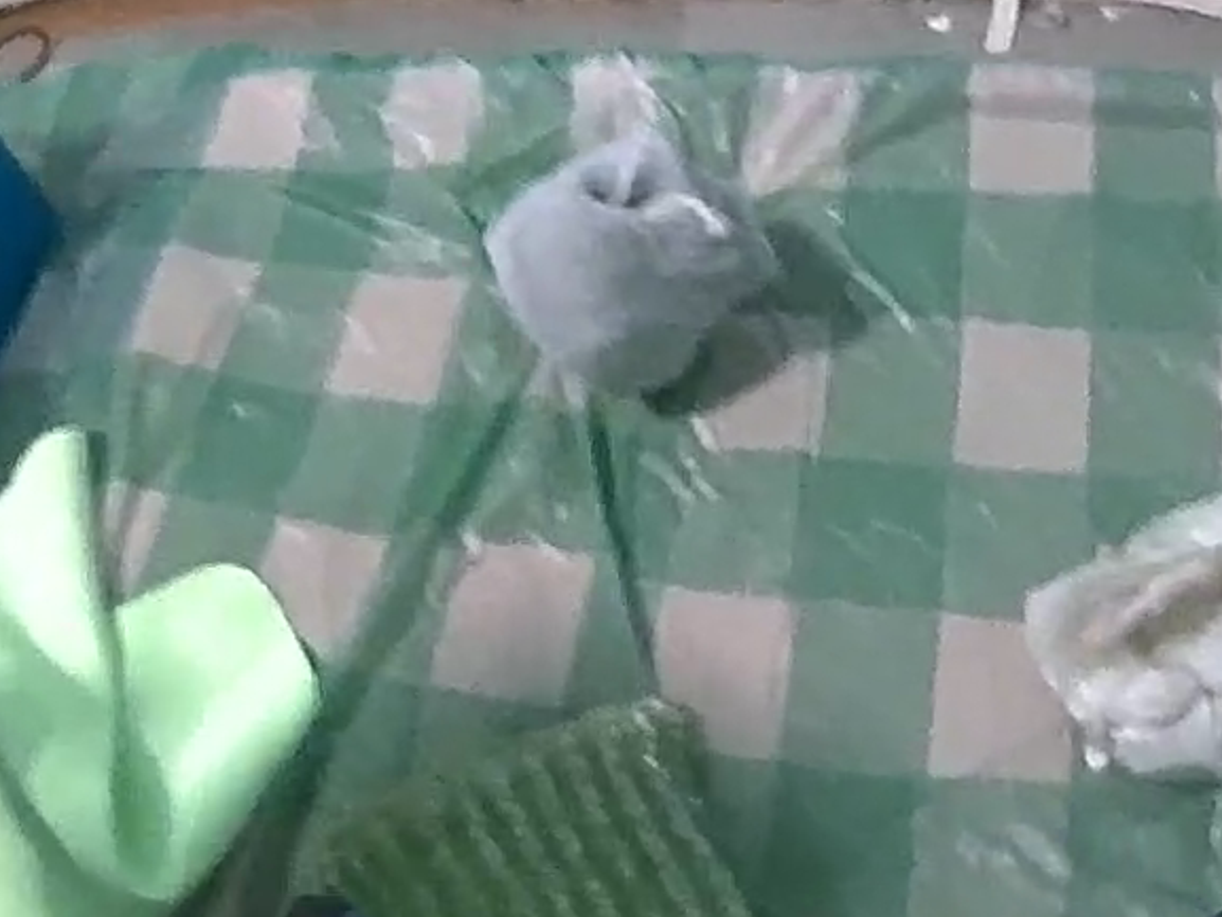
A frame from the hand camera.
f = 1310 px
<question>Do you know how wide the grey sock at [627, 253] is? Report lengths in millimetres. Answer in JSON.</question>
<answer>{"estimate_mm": 49}</answer>
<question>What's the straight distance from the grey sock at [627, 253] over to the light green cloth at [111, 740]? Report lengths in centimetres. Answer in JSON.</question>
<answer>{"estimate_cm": 14.9}</answer>
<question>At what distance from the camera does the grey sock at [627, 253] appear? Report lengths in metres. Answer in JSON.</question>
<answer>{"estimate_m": 0.252}</answer>
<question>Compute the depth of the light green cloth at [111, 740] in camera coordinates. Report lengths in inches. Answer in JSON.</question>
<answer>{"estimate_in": 9.9}</answer>
